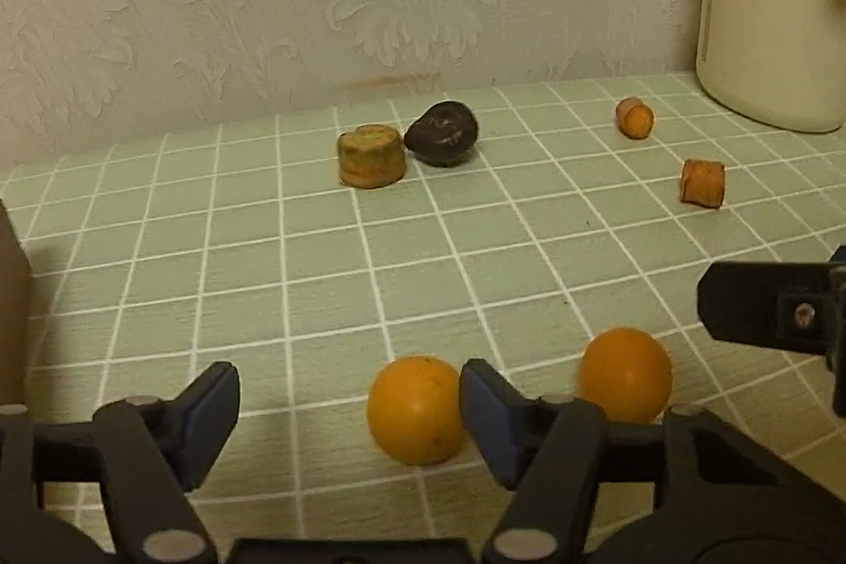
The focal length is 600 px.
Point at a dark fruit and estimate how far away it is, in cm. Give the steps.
Position in the image: (444, 136)
Endpoints: (420, 159), (470, 109)
Apparent size = sqrt((470 - 420)**2 + (159 - 109)**2) = 71 px
Actual size ~ 3.9 cm
Depth = focal length * actual size / apparent size = 600 * 3.9 / 71 = 33.0 cm
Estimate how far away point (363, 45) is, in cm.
40.4
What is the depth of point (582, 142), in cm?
33.5
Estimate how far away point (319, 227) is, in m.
0.288
